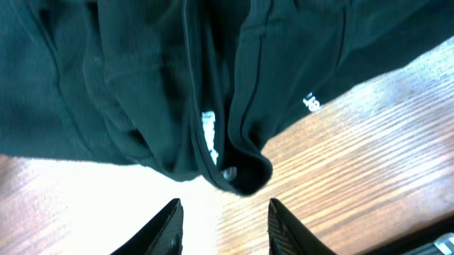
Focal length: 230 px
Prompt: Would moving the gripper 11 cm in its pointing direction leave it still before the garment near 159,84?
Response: no

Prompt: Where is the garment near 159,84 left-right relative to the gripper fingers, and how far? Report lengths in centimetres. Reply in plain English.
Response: To be in line with the garment near 159,84, the fingertips should slide 4.0 cm left.

